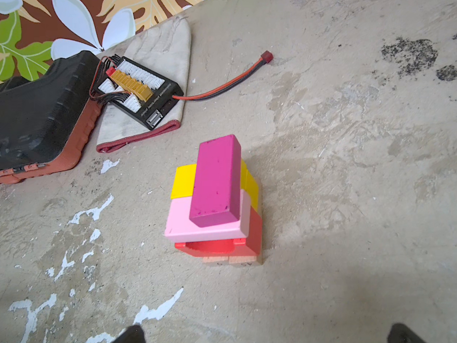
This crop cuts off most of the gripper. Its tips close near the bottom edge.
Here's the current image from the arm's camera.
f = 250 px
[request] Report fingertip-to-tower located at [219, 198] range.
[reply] 84 mm
